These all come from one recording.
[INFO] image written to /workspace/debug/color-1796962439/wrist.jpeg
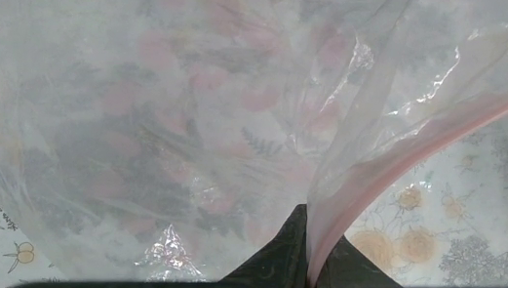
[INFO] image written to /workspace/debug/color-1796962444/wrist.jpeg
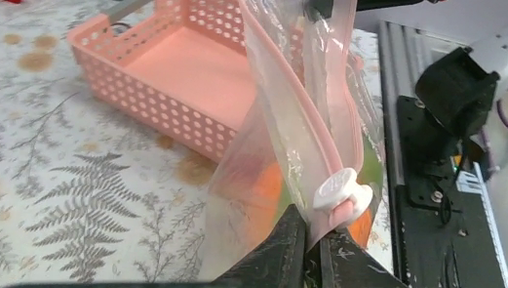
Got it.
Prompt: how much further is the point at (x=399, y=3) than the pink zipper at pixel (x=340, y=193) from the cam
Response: around 16.8 cm

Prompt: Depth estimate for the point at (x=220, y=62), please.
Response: around 62.4 cm

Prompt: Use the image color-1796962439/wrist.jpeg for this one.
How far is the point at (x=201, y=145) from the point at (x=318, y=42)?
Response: around 12.2 cm

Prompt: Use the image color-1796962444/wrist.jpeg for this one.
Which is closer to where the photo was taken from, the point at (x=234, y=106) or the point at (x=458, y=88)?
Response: the point at (x=458, y=88)

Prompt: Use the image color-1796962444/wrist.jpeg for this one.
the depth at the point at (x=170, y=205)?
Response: around 46.6 cm

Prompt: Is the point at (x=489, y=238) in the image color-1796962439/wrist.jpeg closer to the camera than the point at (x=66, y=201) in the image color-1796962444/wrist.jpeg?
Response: yep

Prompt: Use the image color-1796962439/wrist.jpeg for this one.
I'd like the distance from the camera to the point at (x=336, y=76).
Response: around 32.5 cm

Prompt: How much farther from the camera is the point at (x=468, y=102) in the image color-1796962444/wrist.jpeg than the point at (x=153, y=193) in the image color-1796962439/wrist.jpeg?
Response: 9.6 cm

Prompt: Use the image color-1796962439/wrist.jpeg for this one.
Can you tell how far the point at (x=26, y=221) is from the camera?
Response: around 33.0 cm

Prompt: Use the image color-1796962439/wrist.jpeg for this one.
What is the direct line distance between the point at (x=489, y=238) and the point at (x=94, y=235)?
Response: around 31.0 cm

